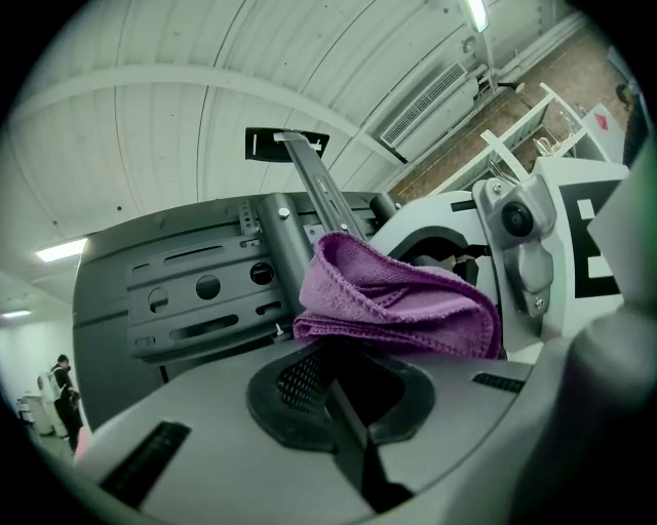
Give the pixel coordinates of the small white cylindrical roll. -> This photo doesn't show any small white cylindrical roll.
How far does the camera sit from the cloth? (Unit: centimeters) Roughly is fine. -> 7 cm
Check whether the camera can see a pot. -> No
